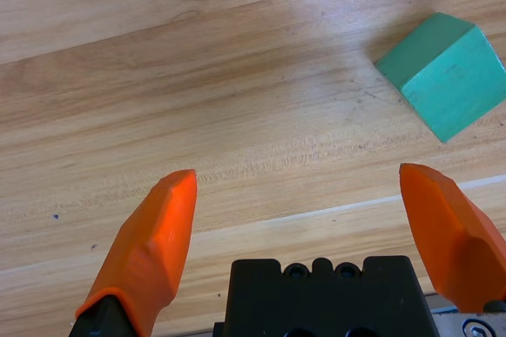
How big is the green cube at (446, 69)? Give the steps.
Real size ≈ 5.4 cm
Endpoints: (414, 31), (484, 113)
Apparent size = √((484 − 414)² + (113 − 31)²) = 108 px
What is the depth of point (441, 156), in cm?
22.2
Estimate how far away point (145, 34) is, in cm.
17.7
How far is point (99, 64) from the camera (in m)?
0.184
